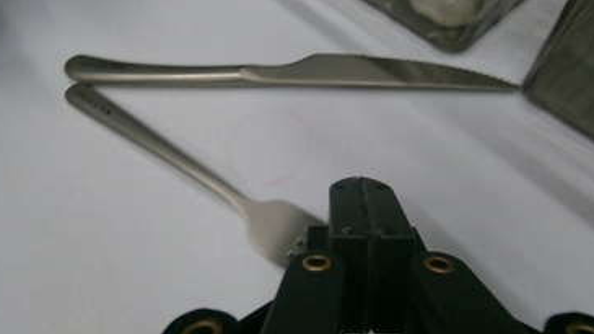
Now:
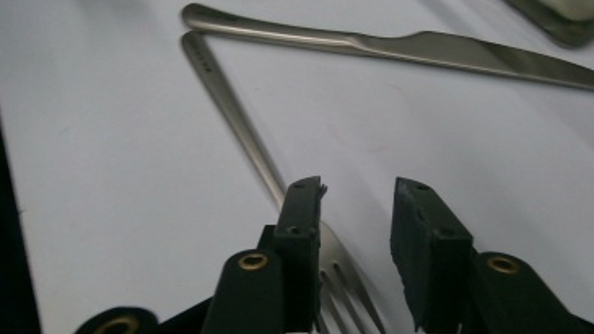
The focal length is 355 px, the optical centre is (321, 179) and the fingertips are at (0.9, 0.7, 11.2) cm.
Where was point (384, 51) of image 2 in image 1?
[277, 79]
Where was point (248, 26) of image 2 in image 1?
[137, 72]
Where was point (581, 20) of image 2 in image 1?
[456, 25]
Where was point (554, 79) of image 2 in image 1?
[440, 84]
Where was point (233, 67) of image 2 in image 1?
[133, 112]
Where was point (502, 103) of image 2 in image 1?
[397, 114]
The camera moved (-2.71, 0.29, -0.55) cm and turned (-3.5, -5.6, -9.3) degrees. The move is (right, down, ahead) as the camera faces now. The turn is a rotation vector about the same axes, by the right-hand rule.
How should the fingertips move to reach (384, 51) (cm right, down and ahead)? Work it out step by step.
Match in image 1: (277, 79)
Lens distortion: small
Corrected for the turn = (277, 79) rotated by (3.5, 5.6, 9.3) degrees = (330, 53)
Disparity in x = 330 - 384 = -54 px
Pixels from centre = 330 - 321 = 9 px
Depth = (focal length * move right - pixels from centre * move ahead) / disparity = (355 * (-2.71) - 9 * (-0.55)) / (-54) = (-962.05 - (-4.95)) / (-54) = -957.1 / (-54) = 17.7 cm
Right of the camera = (x - centre x) * depth / focal length = (384 - 321) * 17.7 / 355 = 3.1 cm
Down from the camera = (y - centre y) * depth / focal length = (51 - 179) * 17.7 / 355 = -6.4 cm
From the fingertips = (right, down, depth) - fingertips = (3.1, -6.4, 17.7) - (0.9, 0.7, 11.2) = (2.2, -7.1, 6.5) cm
Would closing now pinch that exact spot? no
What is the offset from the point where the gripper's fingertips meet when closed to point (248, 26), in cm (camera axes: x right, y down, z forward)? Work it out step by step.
Match in image 1: (137, 72)
Lens distortion: small
Corrected for the turn = (137, 72) rotated by (3.5, 5.6, 9.3) degrees = (196, 28)
Disparity in x = 196 - 248 = -52 px
Pixels from centre = 196 - 321 = -125 px
Depth = (focal length * move right - pixels from centre * move ahead) / disparity = (355 * (-2.71) - (-125) * (-0.55)) / (-52) = (-962.05 - 68.75) / (-52) = -1030.8 / (-52) = 19.8 cm
Right of the camera = (x - centre x) * depth / focal length = (248 - 321) * 19.8 / 355 = -4.1 cm
Down from the camera = (y - centre y) * depth / focal length = (26 - 179) * 19.8 / 355 = -8.5 cm
From the fingertips = (right, down, depth) - fingertips = (-4.1, -8.5, 19.8) - (0.9, 0.7, 11.2) = (-5.0, -9.2, 8.6) cm
Would closing now pinch that exact spot? no
